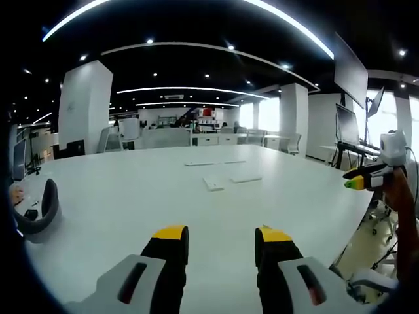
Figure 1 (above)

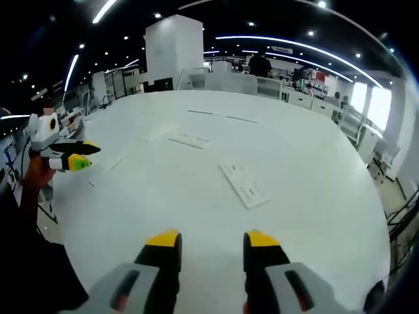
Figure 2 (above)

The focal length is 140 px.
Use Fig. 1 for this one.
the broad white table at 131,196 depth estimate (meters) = 0.3
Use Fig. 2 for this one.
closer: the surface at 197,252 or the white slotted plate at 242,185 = surface at 197,252
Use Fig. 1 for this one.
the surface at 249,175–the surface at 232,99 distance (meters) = 6.0
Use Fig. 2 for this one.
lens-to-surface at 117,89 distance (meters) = 4.8
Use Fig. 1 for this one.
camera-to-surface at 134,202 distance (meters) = 0.3
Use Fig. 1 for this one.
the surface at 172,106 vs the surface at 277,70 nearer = surface at 277,70
